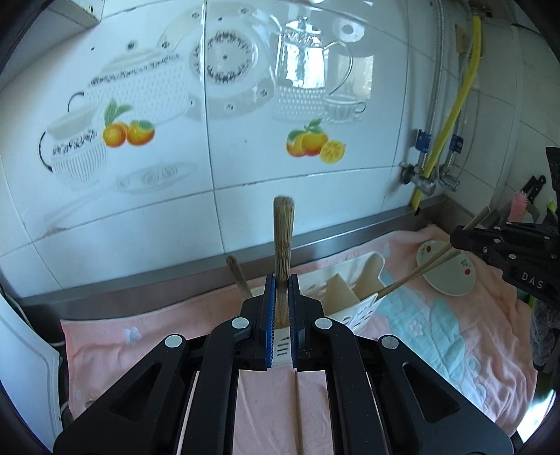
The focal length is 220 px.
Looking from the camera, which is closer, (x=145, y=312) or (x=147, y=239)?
(x=147, y=239)

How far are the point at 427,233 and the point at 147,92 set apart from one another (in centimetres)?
63.9

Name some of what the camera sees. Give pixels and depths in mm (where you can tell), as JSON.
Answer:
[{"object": "small flowered plate", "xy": [447, 269], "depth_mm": 421}, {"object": "steel ledge", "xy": [315, 241], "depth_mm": 361}, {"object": "wooden chopstick", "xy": [282, 238]}, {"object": "white slotted utensil caddy", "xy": [360, 311], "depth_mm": 248}, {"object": "pink towel", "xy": [104, 343]}]

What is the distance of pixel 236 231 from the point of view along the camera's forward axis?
312 millimetres

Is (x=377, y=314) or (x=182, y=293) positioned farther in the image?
(x=377, y=314)

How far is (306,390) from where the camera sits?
9.81 inches

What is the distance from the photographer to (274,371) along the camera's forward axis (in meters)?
0.275

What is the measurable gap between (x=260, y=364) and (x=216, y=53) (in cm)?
26.2

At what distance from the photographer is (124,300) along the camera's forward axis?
0.856 ft

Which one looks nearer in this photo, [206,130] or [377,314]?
[206,130]

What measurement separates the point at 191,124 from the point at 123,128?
0.264 feet

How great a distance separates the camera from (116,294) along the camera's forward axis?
0.250 meters

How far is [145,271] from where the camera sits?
280 millimetres

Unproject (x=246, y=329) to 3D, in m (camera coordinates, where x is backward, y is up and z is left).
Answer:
(-0.076, -0.040, 0.014)

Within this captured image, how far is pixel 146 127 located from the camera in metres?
0.182

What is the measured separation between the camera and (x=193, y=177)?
0.788ft

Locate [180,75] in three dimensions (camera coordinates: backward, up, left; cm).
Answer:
(-16.6, 15.8, 10.7)

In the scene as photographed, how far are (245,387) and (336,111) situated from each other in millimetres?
420
